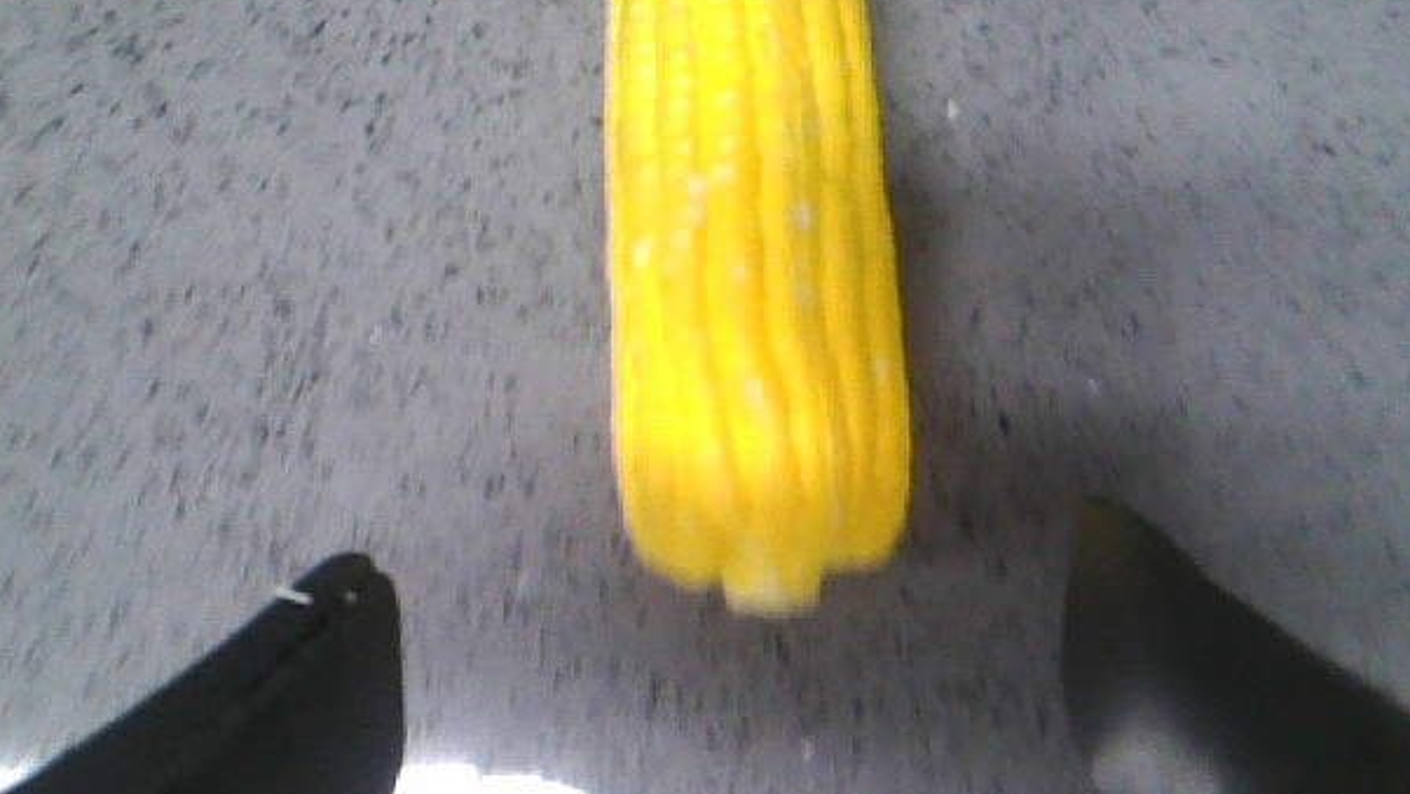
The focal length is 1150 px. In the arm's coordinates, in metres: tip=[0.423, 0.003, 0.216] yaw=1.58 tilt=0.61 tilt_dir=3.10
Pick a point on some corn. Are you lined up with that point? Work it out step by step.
Corn: pixel (760, 387)
Spot straight below the gripper: (727, 623)
Error right in the image ≈ 0.004 m
Error up in the image ≈ 0.036 m
Image right, in the arm's axes = (cos(yaw), sin(yaw)) = (cos(1.58), sin(1.58)) = (-0.009, 1.000)
Image up, in the arm's axes = (-sin(yaw), cos(yaw)) = (-1.000, -0.009)
Move = error right × image right + error up × image up = 0.004 × (-0.009, 1.000) + 0.036 × (-1.000, -0.009) = (-0.036, 0.004) m
Goal = tip + move = (0.423, 0.003) + (-0.036, 0.004) = (0.387, 0.007) m
Length of the move = √((-0.036)² + 0.004²) = 0.036 m
Lined up (within 0.02 m)? 0.036 ≥ 0.02, so no
